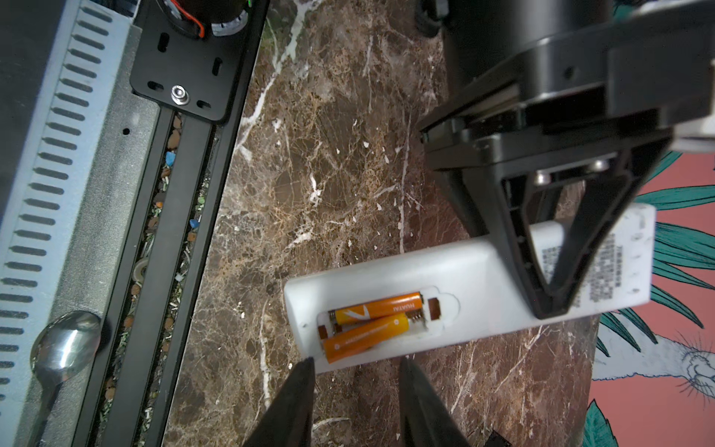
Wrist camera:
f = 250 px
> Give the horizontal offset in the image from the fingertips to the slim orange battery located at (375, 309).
1.2 cm right.
